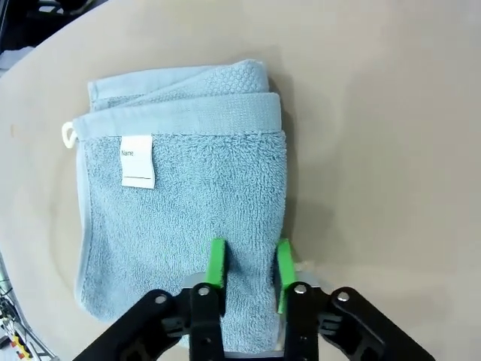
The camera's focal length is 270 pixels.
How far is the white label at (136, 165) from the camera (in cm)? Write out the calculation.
Actual span ≈ 3.2 cm
Edges: (135, 135), (138, 187)
Span in pixels = √((138 − 135)² + (187 − 135)²) = 52 px
Distance from the camera = focal length × actual span / span in pixels = 270 × 3.2 / 52 = 16.6 cm
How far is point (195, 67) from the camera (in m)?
0.15
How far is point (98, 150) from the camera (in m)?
0.17
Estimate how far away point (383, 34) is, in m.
0.11
